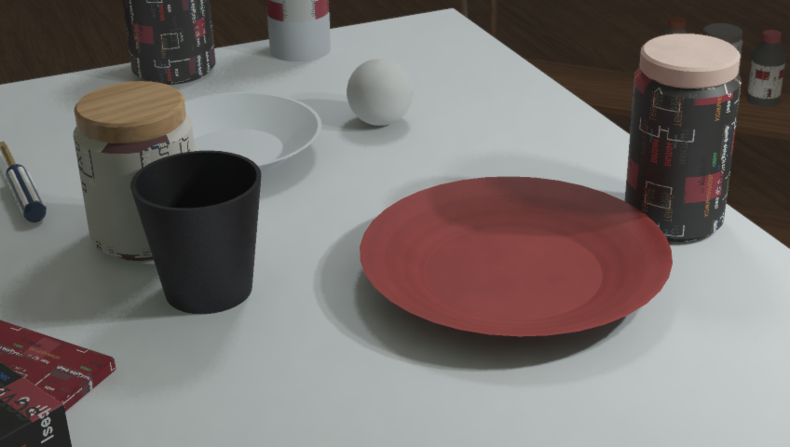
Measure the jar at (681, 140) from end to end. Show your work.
Real size ≈ 14.4 cm
Edge pixels: (671, 240), (692, 34)
Apparent size = √((692 - 671)² + (240 - 34)²) = 207 px
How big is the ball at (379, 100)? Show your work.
Real size ≈ 5.5 cm
Edge pixels: (379, 59), (379, 125)
Apparent size = 125 - 59 = 66 px
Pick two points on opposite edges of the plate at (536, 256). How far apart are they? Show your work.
Real size ≈ 20.7 cm
Edge pixels: (360, 256), (671, 256)
Apparent size = 671 - 360 = 311 px
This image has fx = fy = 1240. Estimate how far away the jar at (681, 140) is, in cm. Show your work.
Distance = focal length · real size / apparent size = 1240 · 14.4 / 207 = 86.3 cm
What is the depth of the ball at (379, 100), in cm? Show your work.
Distance = focal length · real size / apparent size = 1240 · 5.5 / 66 = 103.3 cm
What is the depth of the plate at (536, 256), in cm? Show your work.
Distance = focal length · real size / apparent size = 1240 · 20.7 / 311 = 82.5 cm
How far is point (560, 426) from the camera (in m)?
0.708
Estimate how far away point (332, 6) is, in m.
3.371
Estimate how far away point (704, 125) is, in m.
0.833
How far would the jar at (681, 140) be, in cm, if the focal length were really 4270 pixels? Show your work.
Distance = focal length · real size / apparent size = 4270 · 14.4 / 207 = 297.0 cm
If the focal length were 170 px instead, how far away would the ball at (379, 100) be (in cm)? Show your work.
Distance = focal length · real size / apparent size = 170 · 5.5 / 66 = 14.2 cm
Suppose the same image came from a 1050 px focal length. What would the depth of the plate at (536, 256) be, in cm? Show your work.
Distance = focal length · real size / apparent size = 1050 · 20.7 / 311 = 69.9 cm
